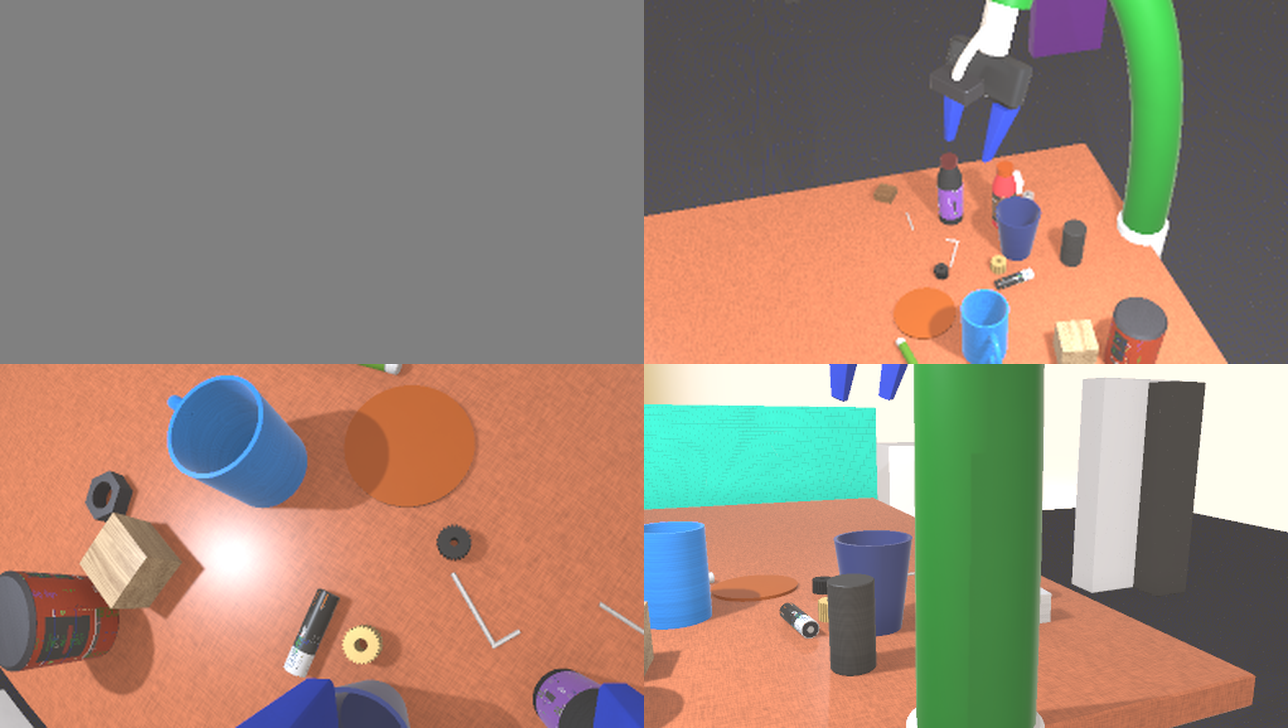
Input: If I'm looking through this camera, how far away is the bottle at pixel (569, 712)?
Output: 213 mm.
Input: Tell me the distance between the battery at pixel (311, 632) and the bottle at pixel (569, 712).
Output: 187 mm.
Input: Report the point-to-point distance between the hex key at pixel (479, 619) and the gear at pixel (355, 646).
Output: 92 mm.
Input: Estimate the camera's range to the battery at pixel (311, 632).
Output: 336 mm.
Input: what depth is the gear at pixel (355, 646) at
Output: 328 mm.
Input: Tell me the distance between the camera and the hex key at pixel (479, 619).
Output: 319 mm.
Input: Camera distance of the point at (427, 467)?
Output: 342 mm.
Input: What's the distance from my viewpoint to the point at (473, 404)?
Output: 343 mm.
